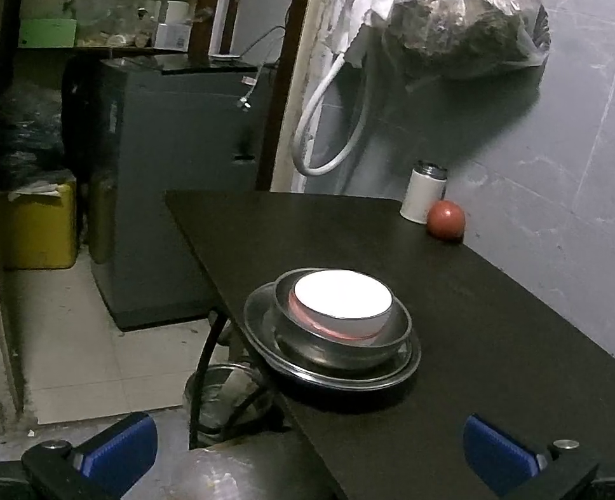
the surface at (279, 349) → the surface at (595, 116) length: 22.7 in.
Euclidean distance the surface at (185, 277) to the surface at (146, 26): 48.0 in.
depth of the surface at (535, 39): 25.4 in.
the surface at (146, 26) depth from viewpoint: 76.1 in.
